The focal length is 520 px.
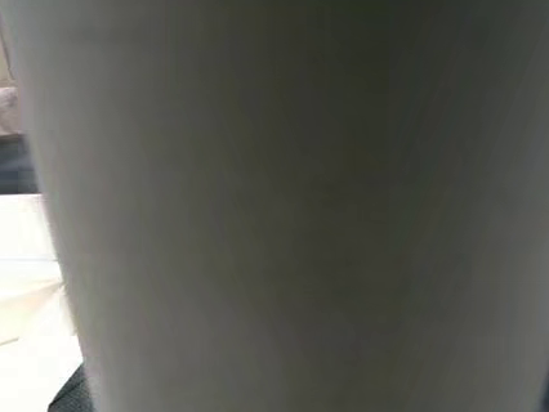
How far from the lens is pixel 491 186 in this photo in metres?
0.05

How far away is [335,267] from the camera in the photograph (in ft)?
0.16

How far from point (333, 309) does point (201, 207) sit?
0.052 feet

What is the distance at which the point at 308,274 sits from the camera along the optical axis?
0.159 ft

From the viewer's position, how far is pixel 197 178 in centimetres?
4.6

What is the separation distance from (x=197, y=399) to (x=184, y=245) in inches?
0.72

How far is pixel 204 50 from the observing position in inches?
1.71

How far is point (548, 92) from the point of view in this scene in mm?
47

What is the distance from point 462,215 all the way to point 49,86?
4.0cm

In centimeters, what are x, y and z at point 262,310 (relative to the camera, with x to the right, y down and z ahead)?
(-0.1, 1.0, 5.0)

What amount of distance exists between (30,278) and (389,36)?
31.4 cm

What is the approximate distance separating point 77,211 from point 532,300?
48 millimetres

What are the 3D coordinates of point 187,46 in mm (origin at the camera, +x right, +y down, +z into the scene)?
(-7, -13, 43)

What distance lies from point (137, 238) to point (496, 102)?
34 millimetres

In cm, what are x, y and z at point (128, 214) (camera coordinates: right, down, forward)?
(-1.4, 0.1, 4.9)

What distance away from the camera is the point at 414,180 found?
4.6cm

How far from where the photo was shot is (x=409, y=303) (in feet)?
0.17

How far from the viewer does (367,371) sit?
5.3 cm
